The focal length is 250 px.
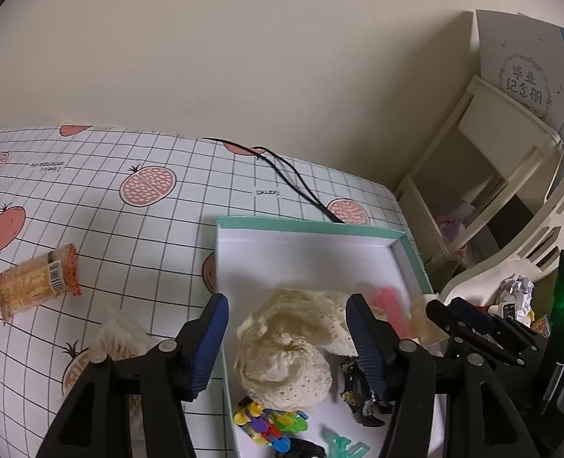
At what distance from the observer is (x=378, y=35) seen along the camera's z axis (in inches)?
10.56

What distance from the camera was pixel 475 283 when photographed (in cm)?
25.7

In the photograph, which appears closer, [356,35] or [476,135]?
[356,35]

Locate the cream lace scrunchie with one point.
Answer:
(291, 355)

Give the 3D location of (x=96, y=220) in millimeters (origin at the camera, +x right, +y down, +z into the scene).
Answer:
(-186, -10, 195)

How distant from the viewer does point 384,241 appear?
0.291 meters

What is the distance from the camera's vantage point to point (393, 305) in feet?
0.704

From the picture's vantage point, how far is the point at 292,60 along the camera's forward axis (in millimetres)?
308

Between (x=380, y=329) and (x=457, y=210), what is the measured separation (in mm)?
649

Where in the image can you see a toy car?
[303, 455]

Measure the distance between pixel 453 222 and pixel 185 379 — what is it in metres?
0.561

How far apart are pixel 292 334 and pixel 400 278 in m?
0.186

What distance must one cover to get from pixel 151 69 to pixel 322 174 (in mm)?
327

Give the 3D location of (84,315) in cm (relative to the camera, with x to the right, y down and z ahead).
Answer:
(-16.0, 6.8, 14.1)

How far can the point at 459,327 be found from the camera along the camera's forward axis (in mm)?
138

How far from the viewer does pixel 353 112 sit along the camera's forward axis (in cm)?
37.9

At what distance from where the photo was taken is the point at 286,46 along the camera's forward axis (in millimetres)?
290

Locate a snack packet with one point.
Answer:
[37, 283]

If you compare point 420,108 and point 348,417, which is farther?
point 420,108

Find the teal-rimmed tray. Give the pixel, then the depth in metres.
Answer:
[307,226], 0.245 metres

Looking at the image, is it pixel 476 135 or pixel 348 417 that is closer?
pixel 348 417

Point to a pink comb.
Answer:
(391, 309)
